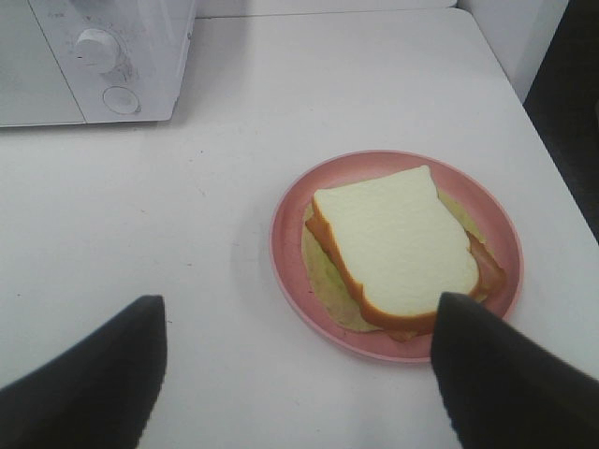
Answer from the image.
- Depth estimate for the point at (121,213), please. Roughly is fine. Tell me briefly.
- The point at (121,213) sits 46 cm from the camera.
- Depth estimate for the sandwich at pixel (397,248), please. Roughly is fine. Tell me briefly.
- The sandwich at pixel (397,248) sits 36 cm from the camera.
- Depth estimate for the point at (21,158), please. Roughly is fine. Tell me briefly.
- The point at (21,158) sits 51 cm from the camera.
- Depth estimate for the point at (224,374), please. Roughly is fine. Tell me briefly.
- The point at (224,374) sits 36 cm from the camera.
